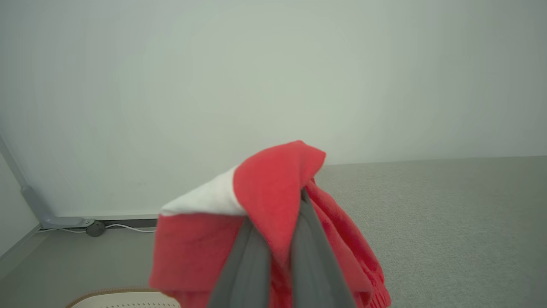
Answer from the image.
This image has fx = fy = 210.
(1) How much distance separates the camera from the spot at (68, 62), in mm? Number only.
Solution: 550
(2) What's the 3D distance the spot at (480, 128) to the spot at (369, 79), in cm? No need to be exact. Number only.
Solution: 42
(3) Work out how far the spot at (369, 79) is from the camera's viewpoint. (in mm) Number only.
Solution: 579
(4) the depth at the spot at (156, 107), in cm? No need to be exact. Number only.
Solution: 62
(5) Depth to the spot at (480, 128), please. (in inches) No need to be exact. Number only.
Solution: 25
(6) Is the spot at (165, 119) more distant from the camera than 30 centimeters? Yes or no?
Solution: yes
